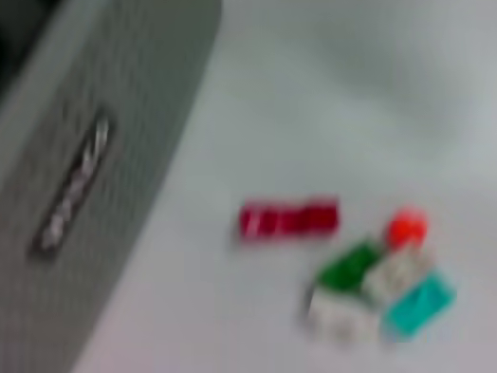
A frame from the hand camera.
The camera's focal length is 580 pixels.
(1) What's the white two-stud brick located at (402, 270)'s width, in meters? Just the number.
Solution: 0.017
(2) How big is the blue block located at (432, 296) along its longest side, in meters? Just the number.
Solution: 0.033
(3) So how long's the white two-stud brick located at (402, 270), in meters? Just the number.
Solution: 0.032
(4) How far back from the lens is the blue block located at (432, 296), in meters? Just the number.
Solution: 0.270
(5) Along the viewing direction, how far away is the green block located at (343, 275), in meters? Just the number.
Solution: 0.277
